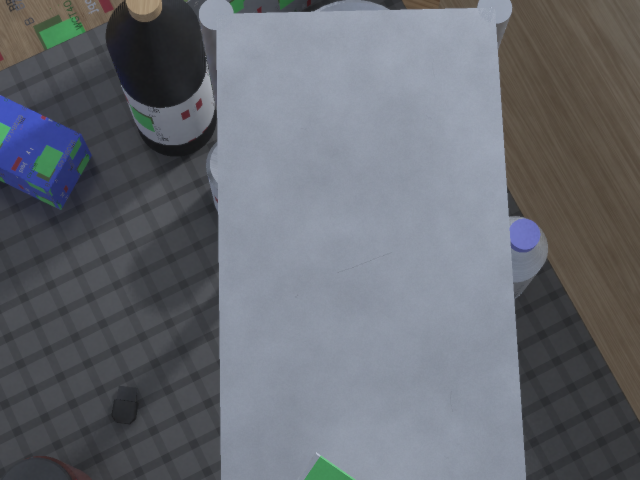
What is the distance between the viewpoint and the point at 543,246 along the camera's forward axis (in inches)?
50.66

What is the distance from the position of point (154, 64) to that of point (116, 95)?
10.43 inches

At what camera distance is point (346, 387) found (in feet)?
2.43

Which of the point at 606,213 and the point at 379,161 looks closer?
the point at 379,161

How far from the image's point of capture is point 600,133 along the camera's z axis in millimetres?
1597

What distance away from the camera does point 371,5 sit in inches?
56.63

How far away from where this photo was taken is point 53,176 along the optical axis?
136.0 cm

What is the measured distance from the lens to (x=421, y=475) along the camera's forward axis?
2.390 ft

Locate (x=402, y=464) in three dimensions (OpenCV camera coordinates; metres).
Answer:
(0.045, 0.124, 0.730)

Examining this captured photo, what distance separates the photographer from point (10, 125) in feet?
4.50

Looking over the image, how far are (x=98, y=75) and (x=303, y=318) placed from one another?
2.579 ft

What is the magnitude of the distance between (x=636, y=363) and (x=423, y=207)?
1194mm

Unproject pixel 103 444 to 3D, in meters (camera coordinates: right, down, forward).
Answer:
(-0.223, 0.211, 1.365)

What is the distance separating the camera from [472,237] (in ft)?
2.50

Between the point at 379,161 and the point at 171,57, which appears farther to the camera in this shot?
the point at 171,57

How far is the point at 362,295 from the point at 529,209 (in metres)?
1.31

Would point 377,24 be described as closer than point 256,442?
No

